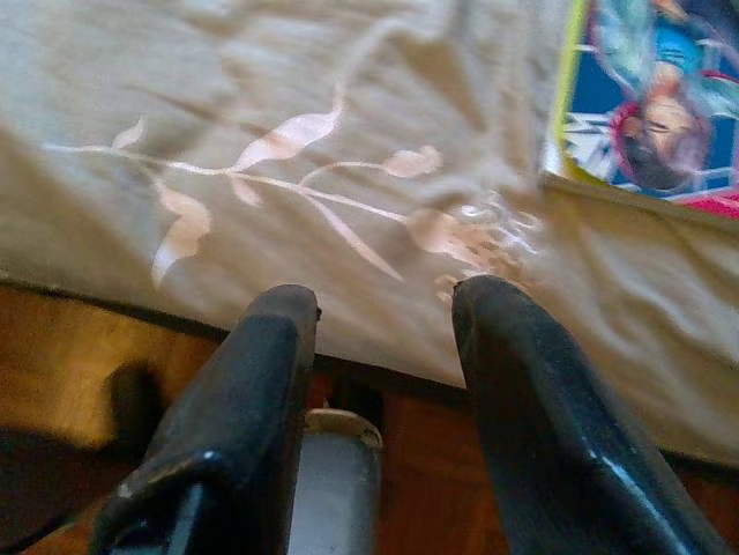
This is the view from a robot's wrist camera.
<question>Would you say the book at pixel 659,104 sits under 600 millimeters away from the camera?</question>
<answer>yes</answer>
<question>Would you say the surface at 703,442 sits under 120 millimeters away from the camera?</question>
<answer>no</answer>
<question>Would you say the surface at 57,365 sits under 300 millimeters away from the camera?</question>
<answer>no</answer>
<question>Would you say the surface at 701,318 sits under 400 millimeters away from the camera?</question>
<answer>yes</answer>
